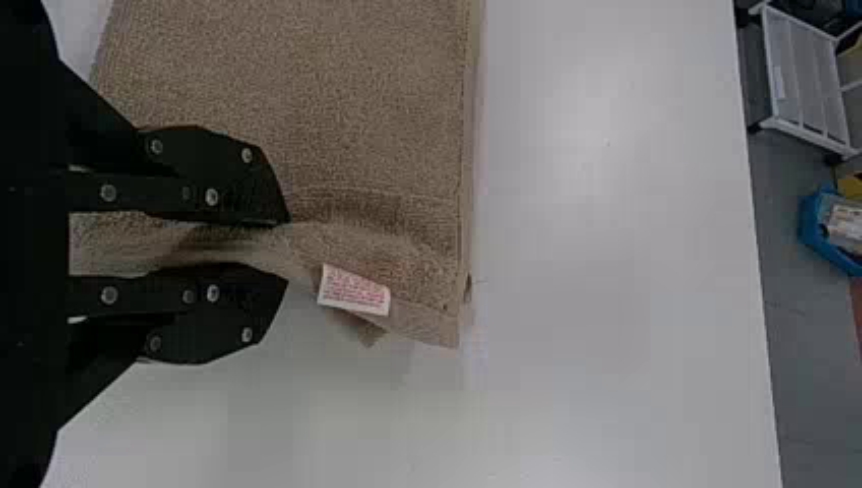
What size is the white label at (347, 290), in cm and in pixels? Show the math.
Physical size ~ 2.9 cm
Edge pixels: (319, 283), (388, 302)
Size in the image = sqrt((388 - 319)**2 + (302 - 283)**2) = 72 px
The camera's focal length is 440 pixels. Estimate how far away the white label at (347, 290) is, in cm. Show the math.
Depth = focal length * physical size / size in the image = 440 * 2.9 / 72 = 17.7 cm
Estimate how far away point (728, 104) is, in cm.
33.2
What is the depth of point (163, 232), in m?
0.17
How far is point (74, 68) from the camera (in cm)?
19.8
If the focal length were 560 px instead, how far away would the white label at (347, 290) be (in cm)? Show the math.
Depth = focal length * physical size / size in the image = 560 * 2.9 / 72 = 22.6 cm
